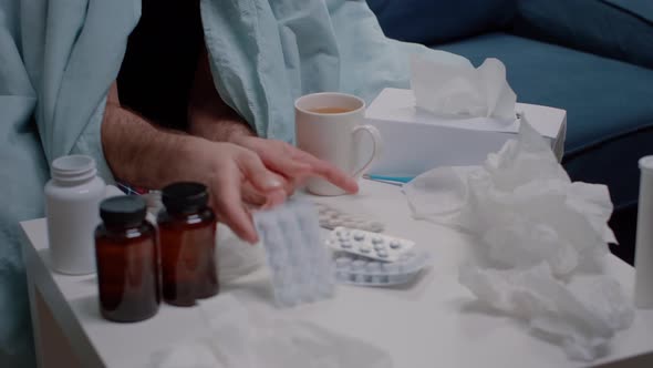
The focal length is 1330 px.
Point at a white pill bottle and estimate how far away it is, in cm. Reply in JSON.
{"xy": [73, 213], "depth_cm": 115.9}
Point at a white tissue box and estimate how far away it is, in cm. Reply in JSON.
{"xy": [447, 135], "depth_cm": 141.3}
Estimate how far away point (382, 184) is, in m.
1.416
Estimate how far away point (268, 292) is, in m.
1.177
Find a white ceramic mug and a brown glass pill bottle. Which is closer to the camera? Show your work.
White ceramic mug: at (333, 134), depth ~ 135.3 cm
Brown glass pill bottle: at (126, 261), depth ~ 108.2 cm
Compare the depths: 108.2 < 135.3
Closer: brown glass pill bottle
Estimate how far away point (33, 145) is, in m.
1.456
